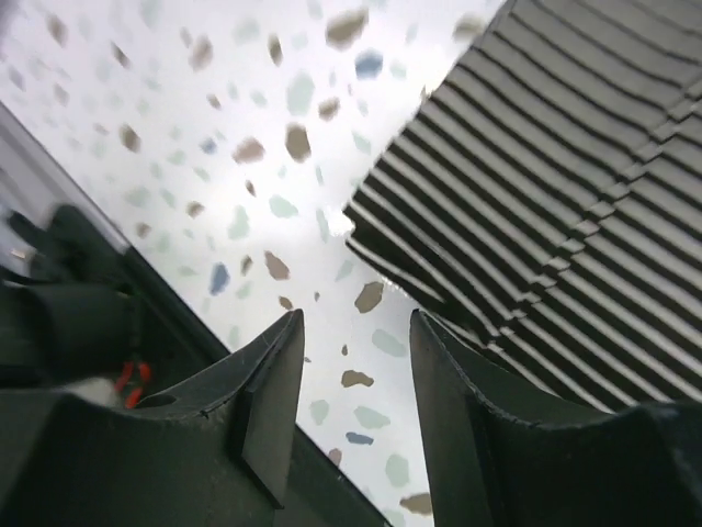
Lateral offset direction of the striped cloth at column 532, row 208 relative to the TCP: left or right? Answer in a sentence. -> To center on the striped cloth, the arm must translate right.
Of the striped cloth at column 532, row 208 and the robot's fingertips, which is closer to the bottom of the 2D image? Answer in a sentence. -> The robot's fingertips are closer to the bottom edge than the striped cloth at column 532, row 208.
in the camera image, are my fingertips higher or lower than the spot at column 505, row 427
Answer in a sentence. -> In the camera image, the fingertips appear higher than the spot at column 505, row 427.
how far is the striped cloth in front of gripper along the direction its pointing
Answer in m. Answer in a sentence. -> The along-axis distance from the fingertips to the striped cloth works out to 0.071 m.
